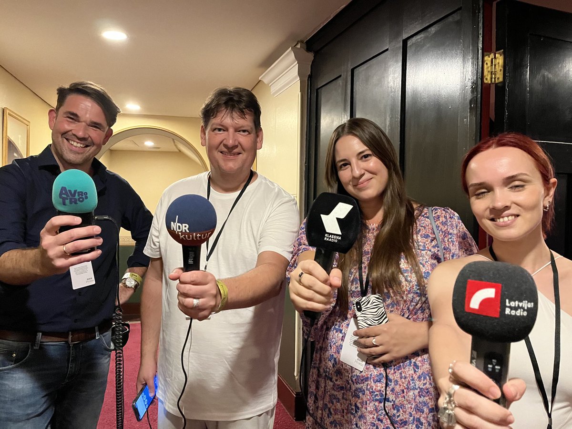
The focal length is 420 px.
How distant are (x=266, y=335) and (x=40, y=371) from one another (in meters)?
0.88

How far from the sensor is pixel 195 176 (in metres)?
1.62

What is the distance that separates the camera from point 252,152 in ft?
5.10

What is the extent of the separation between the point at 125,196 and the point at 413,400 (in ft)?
4.77

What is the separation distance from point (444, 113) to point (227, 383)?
1.43 metres

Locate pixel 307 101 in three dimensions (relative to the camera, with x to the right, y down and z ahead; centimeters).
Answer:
(17, -91, 340)

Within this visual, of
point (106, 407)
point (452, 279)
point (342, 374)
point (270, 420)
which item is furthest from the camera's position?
point (106, 407)

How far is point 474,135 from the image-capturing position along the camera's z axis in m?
1.68

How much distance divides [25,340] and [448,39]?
6.92ft

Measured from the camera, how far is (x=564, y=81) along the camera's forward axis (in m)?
1.76

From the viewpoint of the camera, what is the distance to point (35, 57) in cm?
387

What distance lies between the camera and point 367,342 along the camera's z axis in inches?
47.0

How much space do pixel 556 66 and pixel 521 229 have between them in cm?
119

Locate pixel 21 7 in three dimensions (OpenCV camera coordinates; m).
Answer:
(-1.80, -1.40, 2.86)

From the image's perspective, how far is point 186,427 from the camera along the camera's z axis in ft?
4.73

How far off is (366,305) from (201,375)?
24.5 inches

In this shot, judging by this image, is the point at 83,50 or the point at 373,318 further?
the point at 83,50

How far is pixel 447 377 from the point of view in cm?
84

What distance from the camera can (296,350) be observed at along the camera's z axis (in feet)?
11.1

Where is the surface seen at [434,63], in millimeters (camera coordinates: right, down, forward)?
(677, -690, 1926)

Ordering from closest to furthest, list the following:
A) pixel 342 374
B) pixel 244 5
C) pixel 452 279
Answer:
pixel 452 279 → pixel 342 374 → pixel 244 5

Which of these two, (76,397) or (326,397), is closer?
(326,397)

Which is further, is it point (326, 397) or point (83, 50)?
point (83, 50)
